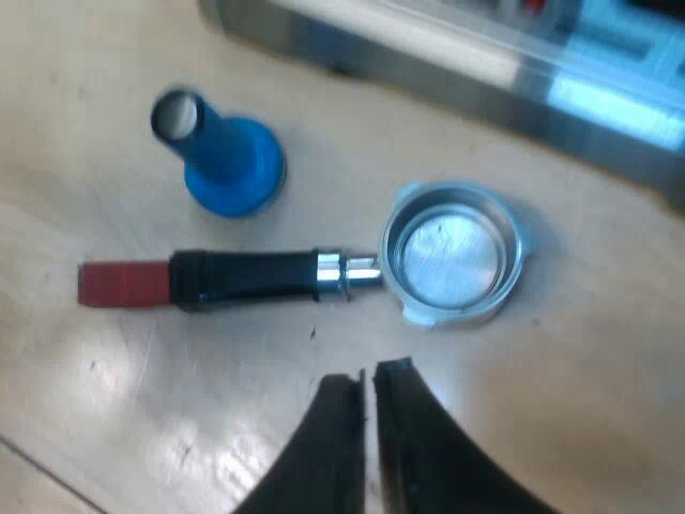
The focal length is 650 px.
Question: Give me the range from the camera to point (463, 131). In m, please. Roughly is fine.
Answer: 0.32 m

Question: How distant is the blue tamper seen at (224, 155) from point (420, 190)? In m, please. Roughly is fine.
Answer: 0.09 m

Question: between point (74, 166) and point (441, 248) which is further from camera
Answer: Point (74, 166)

